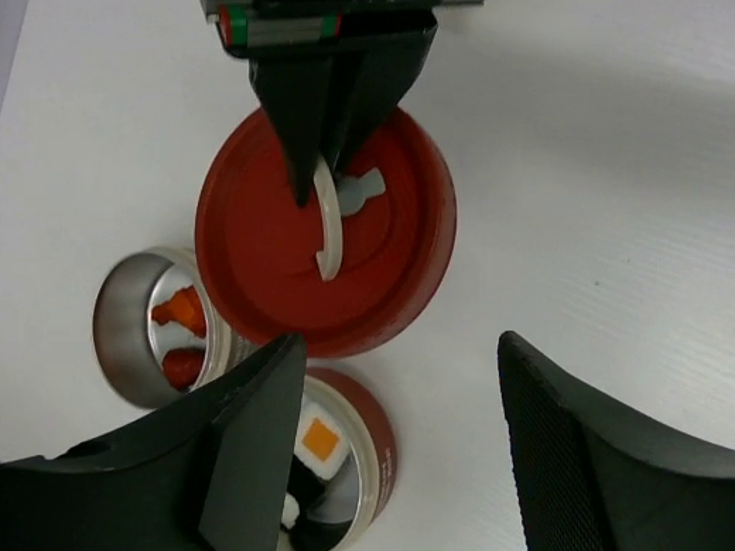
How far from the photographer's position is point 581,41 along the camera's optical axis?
11.96 inches

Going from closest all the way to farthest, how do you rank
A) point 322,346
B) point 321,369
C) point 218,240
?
1. point 322,346
2. point 218,240
3. point 321,369

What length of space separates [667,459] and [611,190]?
26.3 centimetres

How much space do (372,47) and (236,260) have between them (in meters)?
0.12

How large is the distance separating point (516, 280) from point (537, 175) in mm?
62

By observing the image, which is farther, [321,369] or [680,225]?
[321,369]

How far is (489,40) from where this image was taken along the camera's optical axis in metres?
0.33

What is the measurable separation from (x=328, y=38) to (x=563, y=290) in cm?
21.7

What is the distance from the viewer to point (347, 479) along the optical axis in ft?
1.19

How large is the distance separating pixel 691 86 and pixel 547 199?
93mm

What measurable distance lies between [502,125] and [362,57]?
18.9 centimetres

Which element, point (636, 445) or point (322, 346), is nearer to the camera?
point (636, 445)

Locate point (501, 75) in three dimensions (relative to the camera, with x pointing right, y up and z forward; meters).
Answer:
(0.079, 0.119, 0.324)

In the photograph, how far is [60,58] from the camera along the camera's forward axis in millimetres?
493

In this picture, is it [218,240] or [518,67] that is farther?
[518,67]

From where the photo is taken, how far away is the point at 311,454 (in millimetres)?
351

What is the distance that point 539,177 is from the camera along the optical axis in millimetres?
315

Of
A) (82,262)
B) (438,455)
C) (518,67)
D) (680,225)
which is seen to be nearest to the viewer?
(680,225)

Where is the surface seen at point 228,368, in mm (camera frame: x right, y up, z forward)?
(-92, -62, 371)

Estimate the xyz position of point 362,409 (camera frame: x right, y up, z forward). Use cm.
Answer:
(-0.3, -8.1, 33.4)

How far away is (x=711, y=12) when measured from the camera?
27.6cm

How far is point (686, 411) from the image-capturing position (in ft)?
0.93

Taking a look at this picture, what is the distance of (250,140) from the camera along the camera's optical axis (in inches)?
9.53
